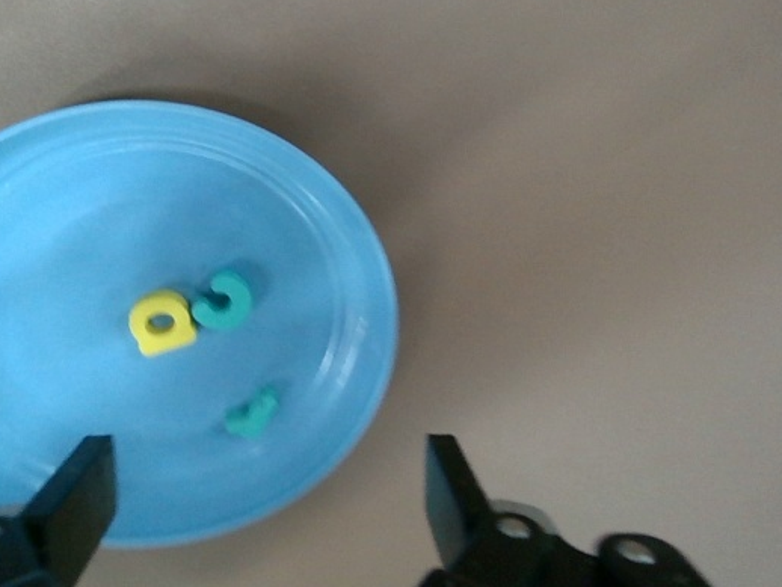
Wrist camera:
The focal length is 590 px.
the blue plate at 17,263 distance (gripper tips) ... 13 cm
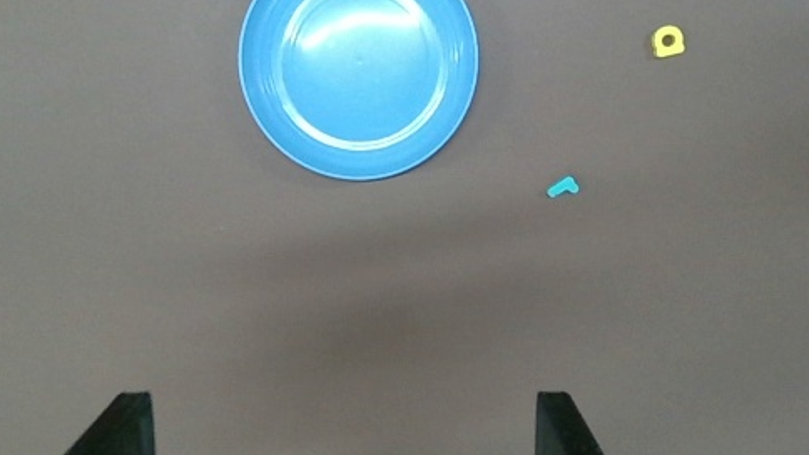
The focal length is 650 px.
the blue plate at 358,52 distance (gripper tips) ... 41 cm
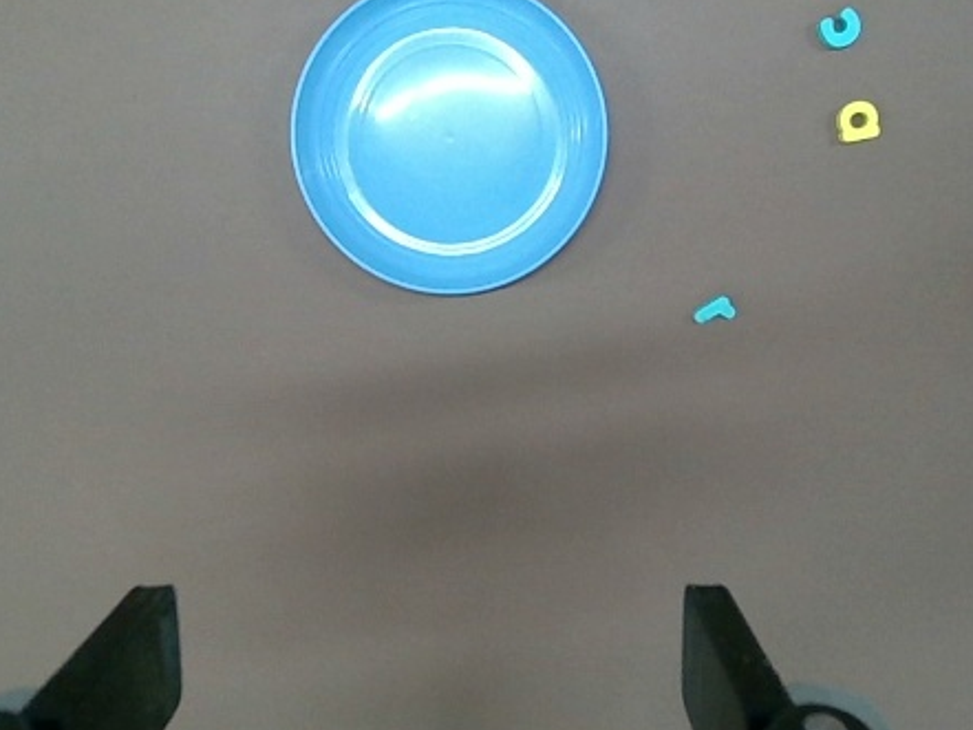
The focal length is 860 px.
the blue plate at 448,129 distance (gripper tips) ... 41 cm
